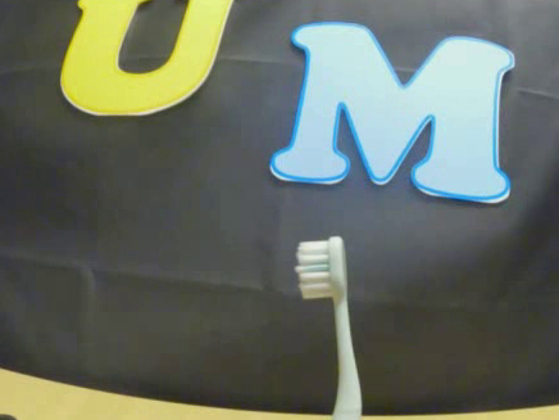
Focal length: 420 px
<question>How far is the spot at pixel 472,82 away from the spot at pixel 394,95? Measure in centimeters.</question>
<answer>15.5 cm or so.</answer>
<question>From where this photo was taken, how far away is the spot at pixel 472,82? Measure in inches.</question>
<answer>About 25.8 in.</answer>
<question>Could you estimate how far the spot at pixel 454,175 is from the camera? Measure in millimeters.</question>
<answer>That's 647 mm.</answer>
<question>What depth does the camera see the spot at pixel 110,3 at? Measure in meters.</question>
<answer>Estimated at 0.687 m.</answer>
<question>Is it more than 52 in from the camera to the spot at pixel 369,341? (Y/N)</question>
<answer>N</answer>
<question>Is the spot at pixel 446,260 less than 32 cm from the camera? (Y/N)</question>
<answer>N</answer>
